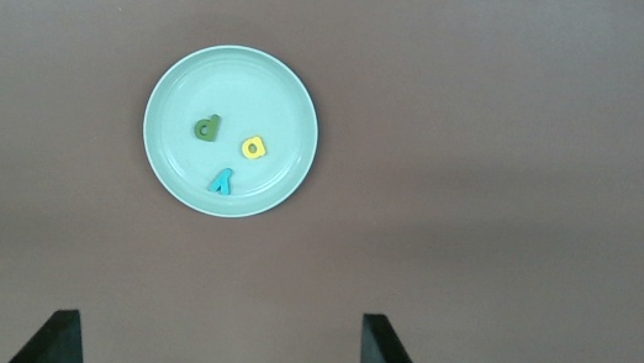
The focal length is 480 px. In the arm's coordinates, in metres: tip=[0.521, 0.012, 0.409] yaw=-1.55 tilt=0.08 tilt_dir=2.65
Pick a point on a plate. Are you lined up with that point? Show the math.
Plate: pixel (263, 132)
Going straight down, the gripper lands at: (258, 136)
Gap right in the picture ≈ 0.006 m
Gap up in the picture ≈ 0.005 m
Picture right, in the arm's axes = (cos(yaw), sin(yaw)) = (cos(-1.55), sin(-1.55)) = (0.021, -1.000)
Picture up, in the arm's axes = (-sin(yaw), cos(yaw)) = (1.000, 0.021)
Move = gap right × picture right + gap up × picture up = 0.006 × (0.021, -1.000) + 0.005 × (1.000, 0.021) = (0.005, -0.006) m
New position = tip + move = (0.521, 0.012) + (0.005, -0.006) = (0.526, 0.006) m
Length of the move = √(0.005² + (-0.006)²) = 0.008 m
Lined up (within 0.02 m)? 0.008 < 0.02, so yes
